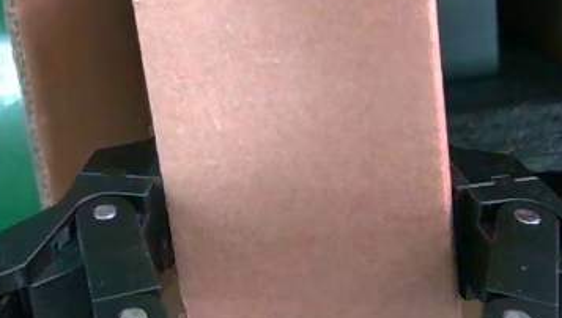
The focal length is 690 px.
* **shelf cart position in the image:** Shelf cart not found.
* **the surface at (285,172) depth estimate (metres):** 0.138
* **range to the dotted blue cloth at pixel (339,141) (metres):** Dotted blue cloth not visible.
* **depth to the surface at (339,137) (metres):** 0.135
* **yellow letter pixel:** No yellow letter in view.
